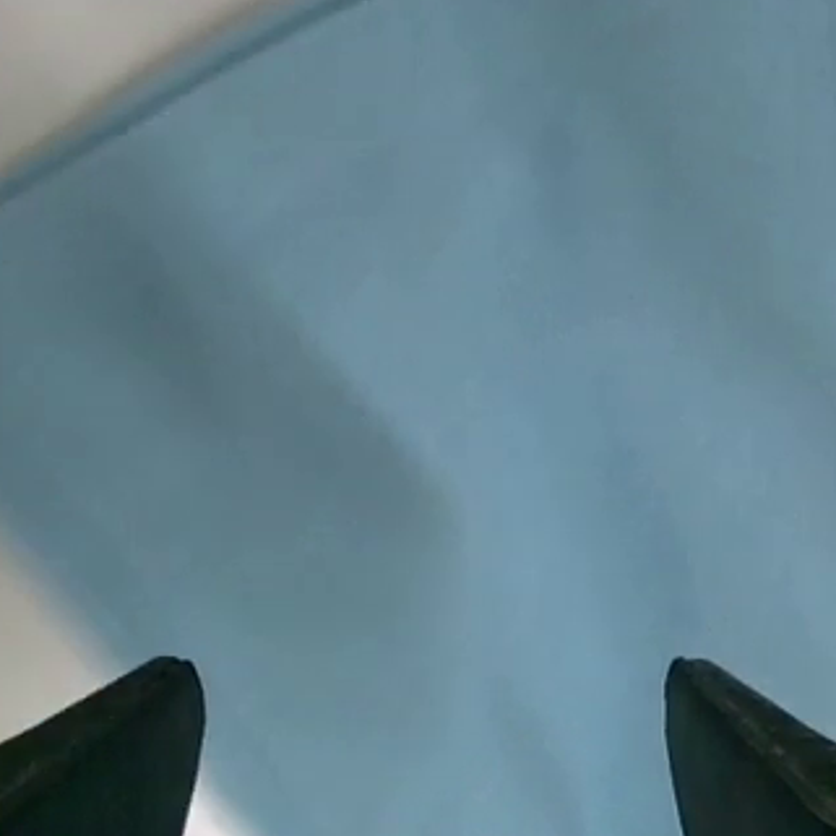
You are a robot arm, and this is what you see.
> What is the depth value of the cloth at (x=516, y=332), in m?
Approximately 0.204 m.
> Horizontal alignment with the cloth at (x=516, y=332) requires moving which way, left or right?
Right.
